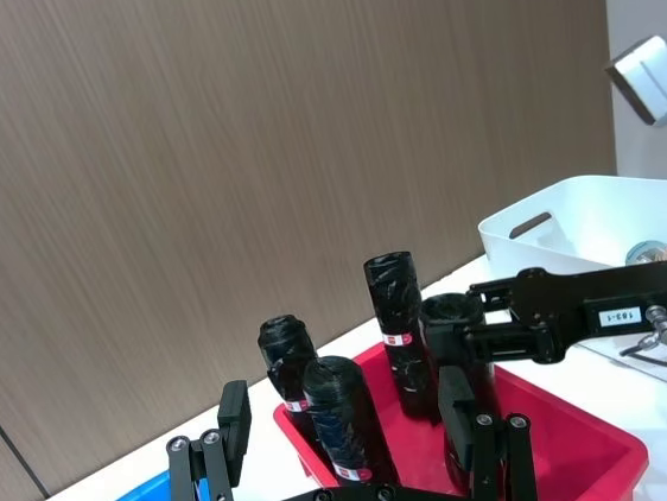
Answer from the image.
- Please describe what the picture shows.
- The picture shows black robotic gripper parts in front of a red tray holding several black-wrapped cylinders, on a white surface beside a wood-grain panel.
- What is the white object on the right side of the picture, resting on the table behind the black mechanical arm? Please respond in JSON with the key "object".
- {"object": "plastic bin"}
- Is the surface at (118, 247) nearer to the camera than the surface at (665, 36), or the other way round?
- The surface at (118, 247)
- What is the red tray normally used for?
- It is normally used for holding and carrying items.
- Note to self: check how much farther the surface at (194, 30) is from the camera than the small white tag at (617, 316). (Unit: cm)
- 21.7 centimetres
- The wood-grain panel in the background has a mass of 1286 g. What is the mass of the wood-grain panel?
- The mass of the wood-grain panel is 1286 g.
